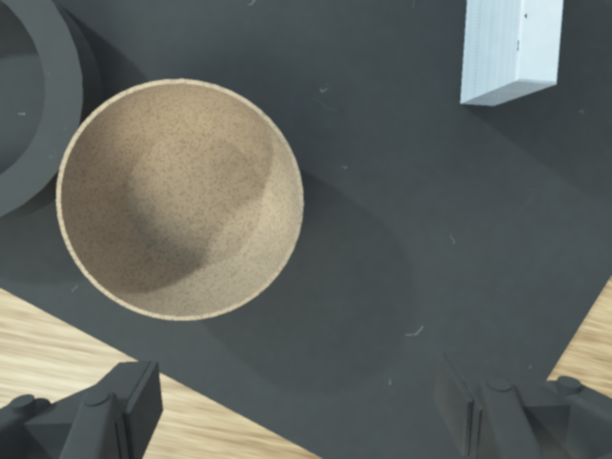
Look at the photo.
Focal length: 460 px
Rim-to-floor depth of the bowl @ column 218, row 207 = 3 centimetres
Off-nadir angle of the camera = 9 degrees
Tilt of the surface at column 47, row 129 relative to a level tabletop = 0 degrees
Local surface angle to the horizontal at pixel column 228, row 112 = 70 degrees
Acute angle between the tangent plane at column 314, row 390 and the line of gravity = 90 degrees
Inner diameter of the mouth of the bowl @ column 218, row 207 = 8 centimetres
